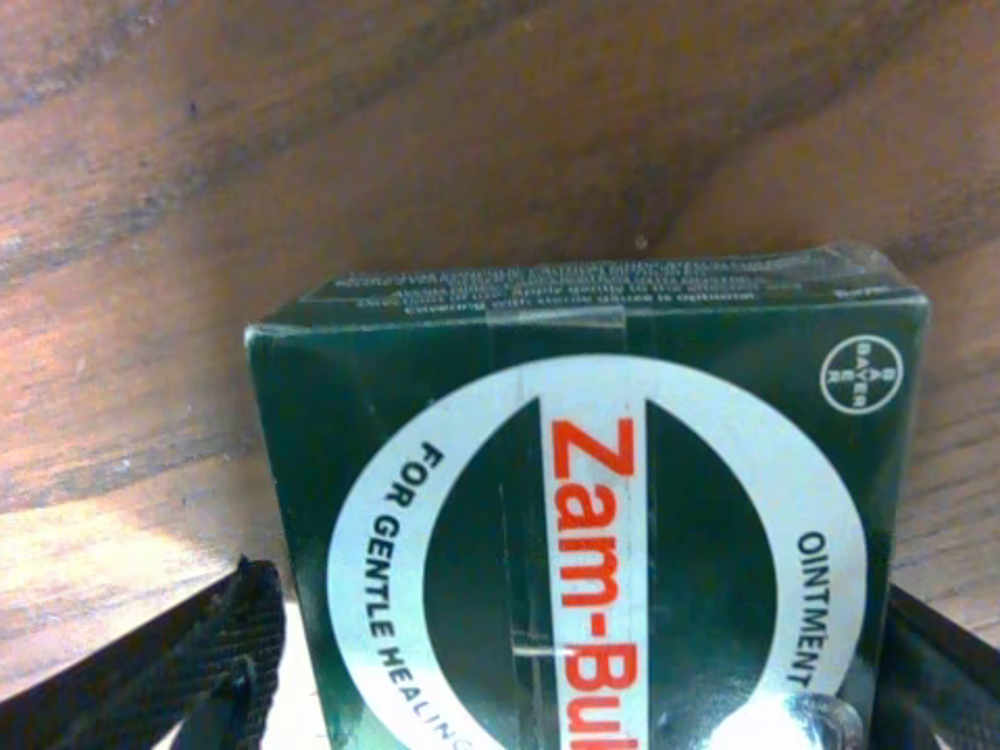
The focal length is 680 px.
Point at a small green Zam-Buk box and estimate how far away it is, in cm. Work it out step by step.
Pixel: (588, 440)
Endpoints: (279, 502), (896, 496)
Size in pixels = √((896 − 279)² + (502 − 496)²) = 617 px
Physical size ≈ 6.2 cm
Depth = focal length × physical size ÷ size in pixels = 680 × 6.2 ÷ 617 = 6.8 cm
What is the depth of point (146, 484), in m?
0.098
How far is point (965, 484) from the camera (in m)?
0.093
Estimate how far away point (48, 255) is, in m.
0.088
